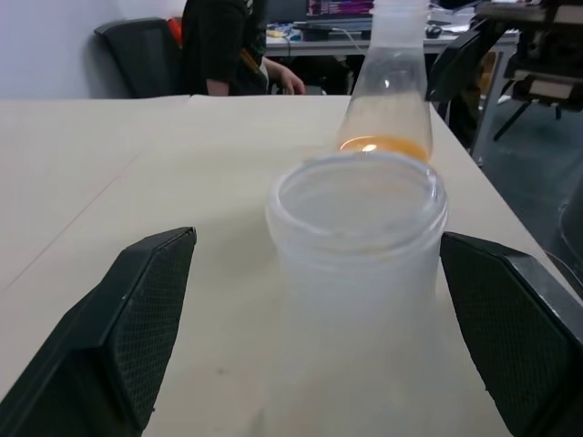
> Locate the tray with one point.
I don't see any tray in this image.
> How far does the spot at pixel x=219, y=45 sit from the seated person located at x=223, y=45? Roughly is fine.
about 1 cm
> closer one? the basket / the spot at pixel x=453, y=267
I'd need a view that shows the basket, and this one doesn't.
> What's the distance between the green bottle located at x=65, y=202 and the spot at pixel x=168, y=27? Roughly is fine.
I can't answer that: there isn't a green bottle in the photo.
